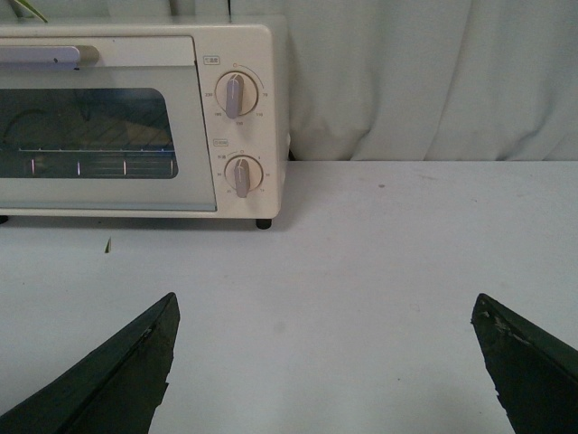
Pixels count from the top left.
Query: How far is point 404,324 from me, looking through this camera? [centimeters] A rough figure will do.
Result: 28 cm
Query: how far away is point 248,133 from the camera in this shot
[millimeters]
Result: 316 mm
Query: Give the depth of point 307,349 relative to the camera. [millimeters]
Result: 263 mm
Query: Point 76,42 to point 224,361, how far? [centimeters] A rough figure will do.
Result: 27 cm
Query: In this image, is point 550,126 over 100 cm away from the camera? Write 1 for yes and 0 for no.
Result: 0
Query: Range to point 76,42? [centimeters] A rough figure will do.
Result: 28 cm
